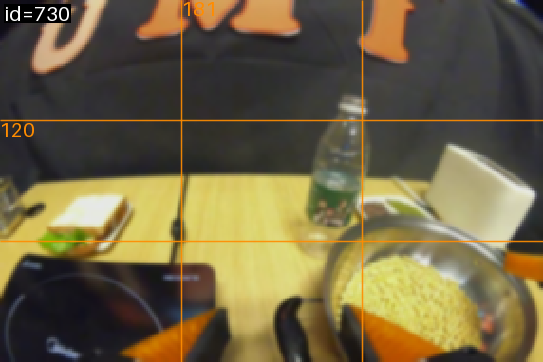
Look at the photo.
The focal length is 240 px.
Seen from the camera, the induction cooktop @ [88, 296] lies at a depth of 15.7 cm.
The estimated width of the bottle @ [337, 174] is 5.9 cm.
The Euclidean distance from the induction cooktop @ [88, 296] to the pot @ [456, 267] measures 45.2 cm.
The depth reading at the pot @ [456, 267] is 25.9 cm.
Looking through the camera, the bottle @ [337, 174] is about 24.6 cm away.
